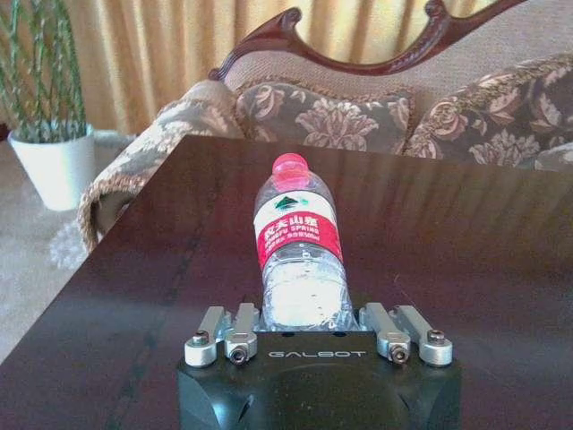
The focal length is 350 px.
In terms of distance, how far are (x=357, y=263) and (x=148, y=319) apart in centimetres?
16.3

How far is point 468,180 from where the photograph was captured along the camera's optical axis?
1.408 feet

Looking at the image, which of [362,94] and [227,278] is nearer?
[227,278]

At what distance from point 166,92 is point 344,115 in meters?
1.26

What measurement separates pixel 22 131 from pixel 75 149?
215 mm

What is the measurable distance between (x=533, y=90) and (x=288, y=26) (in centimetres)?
95.9

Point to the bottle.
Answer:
(299, 247)

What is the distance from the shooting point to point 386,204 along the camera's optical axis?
0.37 metres

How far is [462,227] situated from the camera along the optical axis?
344 millimetres

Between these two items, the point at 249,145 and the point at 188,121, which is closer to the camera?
the point at 249,145

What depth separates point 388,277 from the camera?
10.99 inches

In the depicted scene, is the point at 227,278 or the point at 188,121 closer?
the point at 227,278

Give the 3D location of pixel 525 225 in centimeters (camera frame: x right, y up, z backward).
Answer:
(24.2, -0.6, -35.6)

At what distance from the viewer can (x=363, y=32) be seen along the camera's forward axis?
1920 millimetres

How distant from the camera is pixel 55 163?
1.55 meters

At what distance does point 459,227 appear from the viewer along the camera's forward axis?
342 mm

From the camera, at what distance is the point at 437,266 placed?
0.29 meters

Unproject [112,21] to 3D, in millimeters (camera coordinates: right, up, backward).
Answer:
(-955, 1074, -1906)
